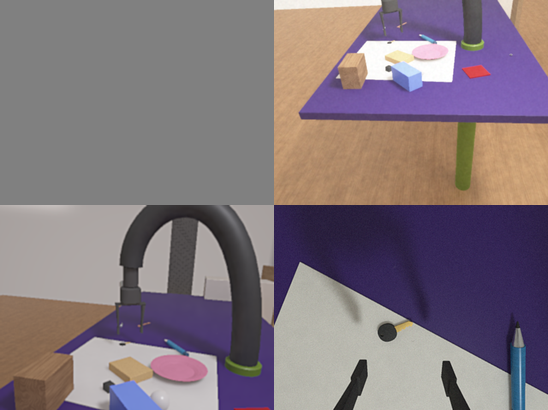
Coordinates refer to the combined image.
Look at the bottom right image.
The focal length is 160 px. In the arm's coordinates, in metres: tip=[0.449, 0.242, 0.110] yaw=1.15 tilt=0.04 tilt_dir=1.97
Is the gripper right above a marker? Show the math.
Marker: at (518, 370)
Spot straight below the gripper: (404, 344)
Error right in the image ≈ 0.133 m
Error up in the image ≈ -0.026 m
Image right, in the arm's axes = (cos(yaw), sin(yaw)) = (cos(1.15), sin(1.15)) = (0.408, 0.913)
Image up, in the arm's axes = (-sin(yaw), cos(yaw)) = (-0.913, 0.408)
Move = error right · image right + error up · image up = 0.133 · (0.408, 0.913) + (-0.026) · (-0.913, 0.408) = (0.078, 0.111) m
Target = tip + move = (0.449, 0.242) + (0.078, 0.111) = (0.527, 0.353) m
Distance to move = √(0.078² + 0.111²) = 0.136 m
Lined up (within 0.02 m)? 0.136 ≥ 0.02, so no
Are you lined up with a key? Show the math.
Key: at (391, 330)
Spot straight below the gripper: (404, 344)
Error right in the image ≈ -0.015 m
Error up in the image ≈ 0.019 m
Image right, in the arm's axes = (cos(yaw), sin(yaw)) = (cos(1.15), sin(1.15)) = (0.408, 0.913)
Image up, in the arm's axes = (-sin(yaw), cos(yaw)) = (-0.913, 0.408)
Move = error right · image right + error up · image up = -0.015 · (0.408, 0.913) + 0.019 · (-0.913, 0.408) = (-0.023, -0.006) m
Target = tip + move = (0.449, 0.242) + (-0.023, -0.006) = (0.426, 0.236) m
Distance to move = √((-0.023)² + (-0.006)²) = 0.024 m
Lined up (within 0.02 m)? 0.024 ≥ 0.02, so no
